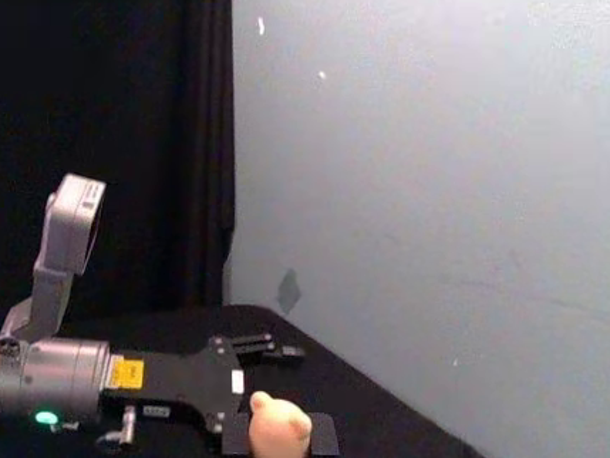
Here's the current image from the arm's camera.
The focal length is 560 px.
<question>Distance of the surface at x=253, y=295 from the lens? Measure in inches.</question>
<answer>38.6 inches.</answer>
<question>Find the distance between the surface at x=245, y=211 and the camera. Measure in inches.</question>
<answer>38.9 inches.</answer>
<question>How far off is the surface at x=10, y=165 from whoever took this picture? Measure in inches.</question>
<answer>33.5 inches.</answer>
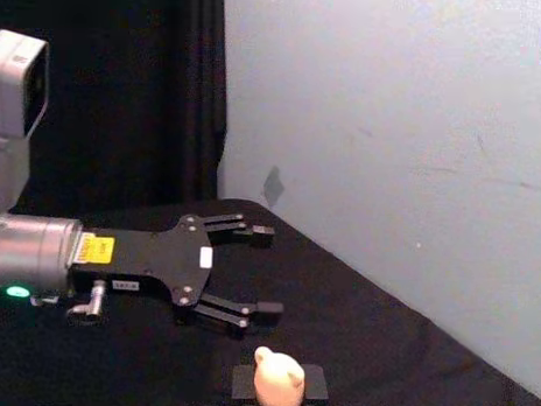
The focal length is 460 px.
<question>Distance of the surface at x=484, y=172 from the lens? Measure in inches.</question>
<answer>17.6 inches.</answer>
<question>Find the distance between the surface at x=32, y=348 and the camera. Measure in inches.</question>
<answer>16.9 inches.</answer>
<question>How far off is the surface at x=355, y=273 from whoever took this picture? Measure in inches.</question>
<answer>24.0 inches.</answer>
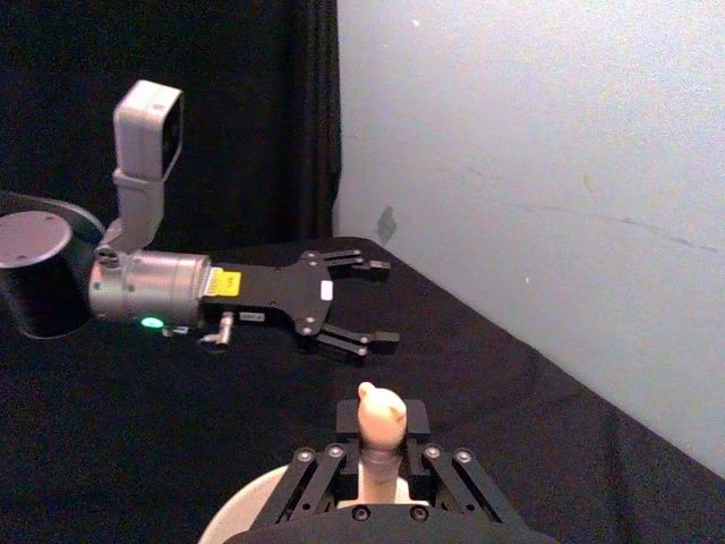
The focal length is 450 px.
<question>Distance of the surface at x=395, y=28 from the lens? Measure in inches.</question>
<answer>27.5 inches.</answer>
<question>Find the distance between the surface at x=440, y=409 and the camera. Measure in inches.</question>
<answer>16.9 inches.</answer>
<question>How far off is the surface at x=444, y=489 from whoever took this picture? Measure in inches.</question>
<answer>4.8 inches.</answer>
